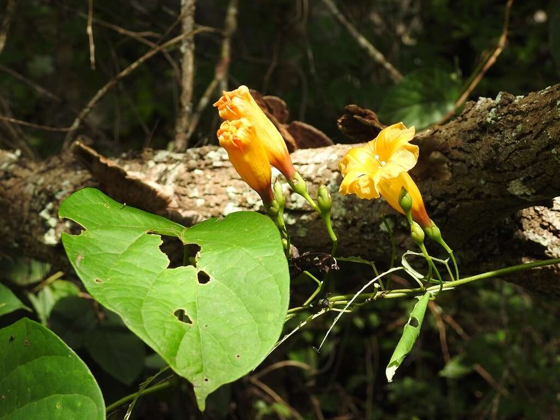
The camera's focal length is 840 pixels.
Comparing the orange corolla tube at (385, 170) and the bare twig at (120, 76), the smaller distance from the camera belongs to the orange corolla tube.
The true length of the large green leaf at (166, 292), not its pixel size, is 4 inches.
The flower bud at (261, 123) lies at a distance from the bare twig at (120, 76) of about 8 inches.
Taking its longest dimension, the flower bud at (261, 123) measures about 2 inches.
